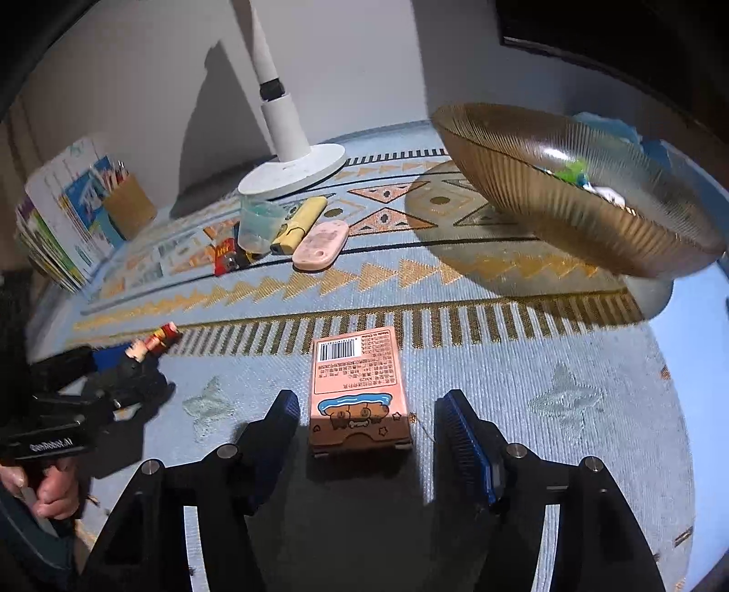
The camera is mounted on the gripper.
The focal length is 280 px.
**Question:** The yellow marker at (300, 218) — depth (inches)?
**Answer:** 9.2 in

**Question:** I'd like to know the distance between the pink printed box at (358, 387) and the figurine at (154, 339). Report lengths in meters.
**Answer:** 0.172 m

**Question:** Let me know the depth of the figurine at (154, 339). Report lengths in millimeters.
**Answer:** 172 mm

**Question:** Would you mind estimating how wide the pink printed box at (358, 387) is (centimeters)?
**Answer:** 3.9 cm

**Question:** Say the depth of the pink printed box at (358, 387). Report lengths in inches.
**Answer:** 4.5 in

